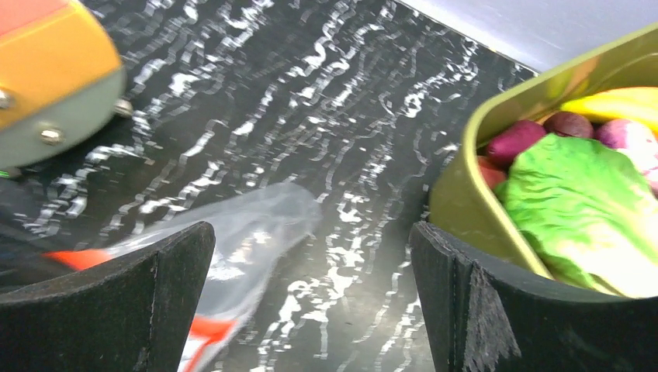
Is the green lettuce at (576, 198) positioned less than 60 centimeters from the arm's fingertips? Yes.
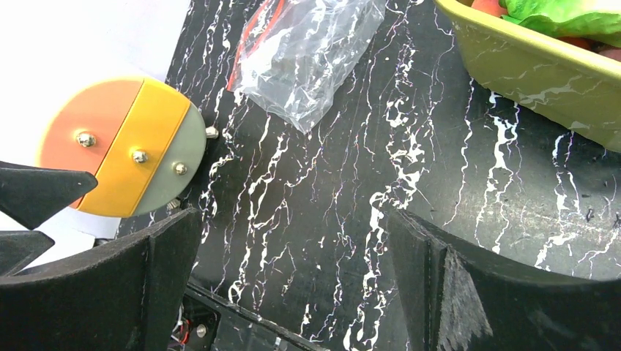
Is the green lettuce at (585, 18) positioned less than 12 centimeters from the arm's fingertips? No.
